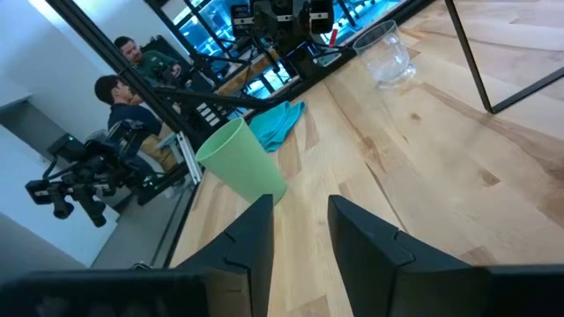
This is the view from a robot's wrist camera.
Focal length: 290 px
<question>A guess about which side of the green cup seen at (x=242, y=163) the tumbler seen at (x=386, y=53) is on turned out correct. Which side was guessed, right or left?</question>
<answer>right</answer>
<question>After a left-right flip of the image, is the tumbler seen at (x=386, y=53) to the right or left of the green cup seen at (x=242, y=163)?</question>
<answer>left</answer>
